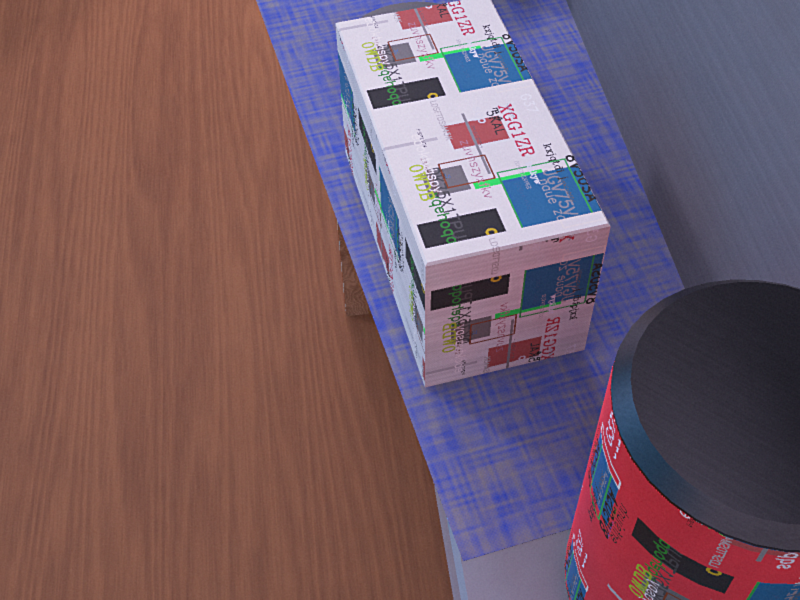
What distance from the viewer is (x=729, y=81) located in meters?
0.335

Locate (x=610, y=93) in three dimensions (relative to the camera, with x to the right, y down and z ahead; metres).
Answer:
(0.093, -0.091, 0.460)

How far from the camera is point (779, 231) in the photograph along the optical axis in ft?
1.030

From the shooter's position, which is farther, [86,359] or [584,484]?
[86,359]

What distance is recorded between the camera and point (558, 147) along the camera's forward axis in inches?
13.79

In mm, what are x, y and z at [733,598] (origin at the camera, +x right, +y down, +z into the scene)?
(78, 70, 245)

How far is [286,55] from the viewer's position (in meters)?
0.489

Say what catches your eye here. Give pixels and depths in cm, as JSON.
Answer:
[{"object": "box", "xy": [468, 190], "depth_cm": 33.9}]

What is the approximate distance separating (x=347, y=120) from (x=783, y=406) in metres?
0.232

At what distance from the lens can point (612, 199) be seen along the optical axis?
1.409ft

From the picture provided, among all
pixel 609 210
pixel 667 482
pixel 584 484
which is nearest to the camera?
pixel 667 482

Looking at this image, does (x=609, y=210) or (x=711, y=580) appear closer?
(x=711, y=580)

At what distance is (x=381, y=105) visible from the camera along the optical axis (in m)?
0.365

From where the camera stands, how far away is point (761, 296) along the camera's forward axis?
259 millimetres

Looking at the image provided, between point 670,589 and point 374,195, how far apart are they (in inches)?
7.53

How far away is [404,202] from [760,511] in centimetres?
15.6

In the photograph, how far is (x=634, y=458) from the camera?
9.28 inches

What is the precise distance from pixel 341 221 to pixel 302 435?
2.642 ft
